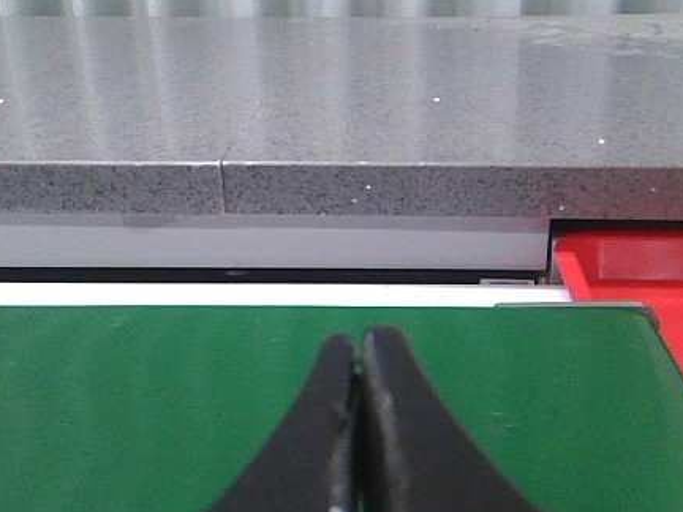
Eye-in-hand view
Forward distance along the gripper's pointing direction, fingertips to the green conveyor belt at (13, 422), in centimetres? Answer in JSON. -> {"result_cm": 16.2}
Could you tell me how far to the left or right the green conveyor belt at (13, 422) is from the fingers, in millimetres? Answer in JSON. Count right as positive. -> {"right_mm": -143}
